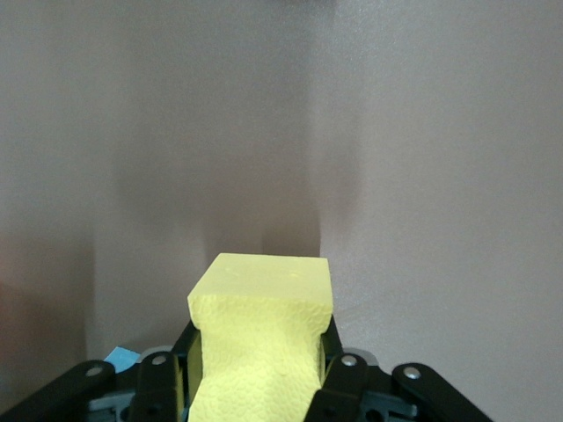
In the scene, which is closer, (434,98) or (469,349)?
(434,98)

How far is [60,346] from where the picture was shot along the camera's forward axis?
228 millimetres

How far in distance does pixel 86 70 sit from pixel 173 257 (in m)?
0.122

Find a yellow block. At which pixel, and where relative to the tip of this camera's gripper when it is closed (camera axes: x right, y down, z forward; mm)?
(260, 338), offset (1, -13, -29)

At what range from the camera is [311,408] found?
0.086 m

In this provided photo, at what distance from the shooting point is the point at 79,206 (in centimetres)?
21.2

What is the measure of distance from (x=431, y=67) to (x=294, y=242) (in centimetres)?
12.7

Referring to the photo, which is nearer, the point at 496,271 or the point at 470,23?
the point at 470,23

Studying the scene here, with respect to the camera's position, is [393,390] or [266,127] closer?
[393,390]

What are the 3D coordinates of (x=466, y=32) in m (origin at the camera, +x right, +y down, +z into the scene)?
(0.100, -0.101, 0.186)

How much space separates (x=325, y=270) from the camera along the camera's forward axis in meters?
0.172

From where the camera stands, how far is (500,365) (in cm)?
21.5

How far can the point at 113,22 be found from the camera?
19.4 cm

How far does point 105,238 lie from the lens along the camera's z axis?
214 millimetres

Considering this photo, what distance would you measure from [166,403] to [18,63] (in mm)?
218

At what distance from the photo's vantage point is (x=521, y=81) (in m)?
0.189

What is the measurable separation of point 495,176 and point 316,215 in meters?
0.107

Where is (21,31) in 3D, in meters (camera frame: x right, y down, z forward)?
(-0.153, -0.107, 0.197)
